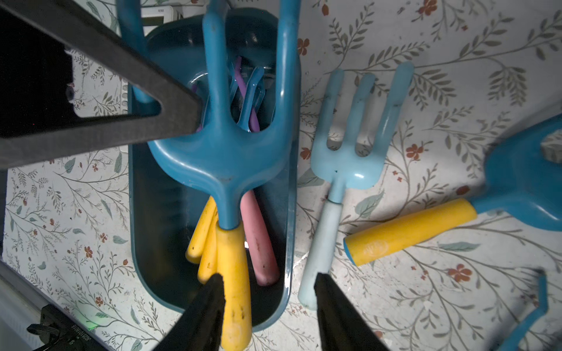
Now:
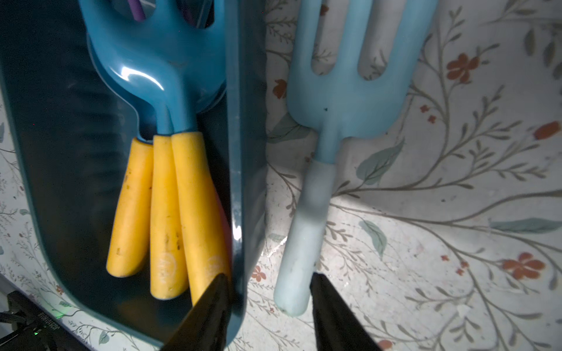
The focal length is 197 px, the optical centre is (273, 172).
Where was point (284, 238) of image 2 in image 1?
[305, 254]
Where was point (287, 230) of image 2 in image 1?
[307, 249]
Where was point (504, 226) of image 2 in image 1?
[446, 247]
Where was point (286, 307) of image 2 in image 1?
[308, 303]
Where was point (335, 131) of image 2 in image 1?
[342, 184]
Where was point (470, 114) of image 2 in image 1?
[421, 178]
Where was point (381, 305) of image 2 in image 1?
[374, 304]
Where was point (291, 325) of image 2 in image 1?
[308, 323]
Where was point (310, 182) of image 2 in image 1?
[324, 215]
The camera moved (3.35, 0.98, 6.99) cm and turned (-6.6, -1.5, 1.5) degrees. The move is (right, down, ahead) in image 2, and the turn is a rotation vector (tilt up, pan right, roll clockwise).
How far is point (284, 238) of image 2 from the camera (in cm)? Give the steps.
Same point in image 1: (305, 254)
Lens distortion: small, but non-square pixels can throw off triangulation
Depth ~ 15.4 cm
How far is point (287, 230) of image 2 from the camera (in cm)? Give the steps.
Same point in image 1: (307, 249)
Lens distortion: small
Corrected for the turn = (307, 249) rotated by (6.6, 1.5, -1.5) degrees = (313, 223)
Disparity in x = 313 - 287 = 26 px
Pixels from centre = 313 - 273 = 40 px
Depth = (focal length * move right - pixels from centre * move ahead) / disparity = (197 * 3.35 - 40 * 6.99) / 26 = (659.95 - 279.6) / 26 = 380.35 / 26 = 14.6 cm
